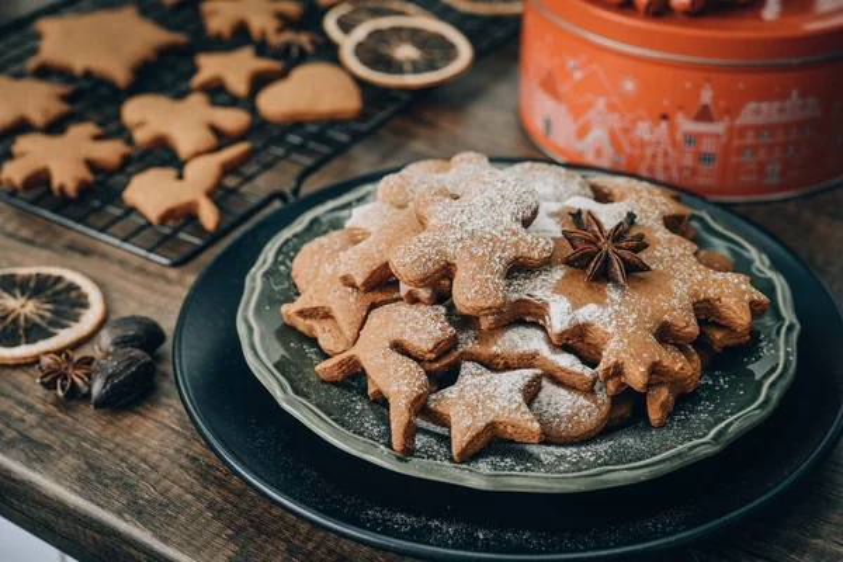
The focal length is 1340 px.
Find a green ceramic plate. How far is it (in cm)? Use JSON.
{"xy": [516, 462], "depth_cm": 46.8}
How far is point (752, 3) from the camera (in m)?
0.62
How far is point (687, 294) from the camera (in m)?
0.50
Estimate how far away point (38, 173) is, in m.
0.68
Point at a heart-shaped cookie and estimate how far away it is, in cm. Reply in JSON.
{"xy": [311, 96], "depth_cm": 73.5}
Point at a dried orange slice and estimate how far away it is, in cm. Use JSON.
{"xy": [406, 52], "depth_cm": 77.0}
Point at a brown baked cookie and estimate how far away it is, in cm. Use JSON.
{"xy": [632, 305], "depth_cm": 49.0}
